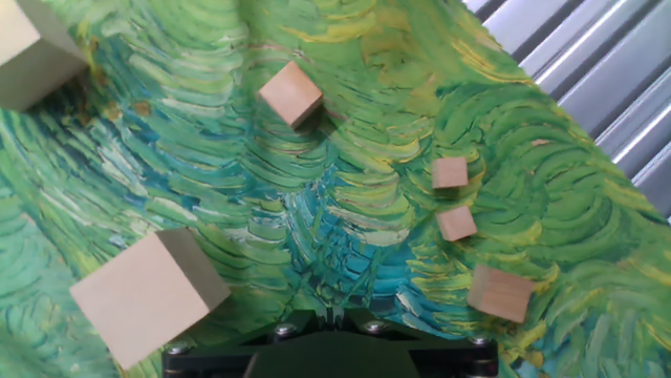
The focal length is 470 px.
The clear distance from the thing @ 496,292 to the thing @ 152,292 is 16 centimeters.
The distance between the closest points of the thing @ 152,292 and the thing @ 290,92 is 10 centimeters.
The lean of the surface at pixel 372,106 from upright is 90°.
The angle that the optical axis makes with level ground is 88°.
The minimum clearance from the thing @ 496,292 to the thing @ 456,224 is 2 centimeters.
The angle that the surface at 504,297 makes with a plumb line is 86°.
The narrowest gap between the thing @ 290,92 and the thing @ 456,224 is 11 centimeters.
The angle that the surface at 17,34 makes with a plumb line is 87°.
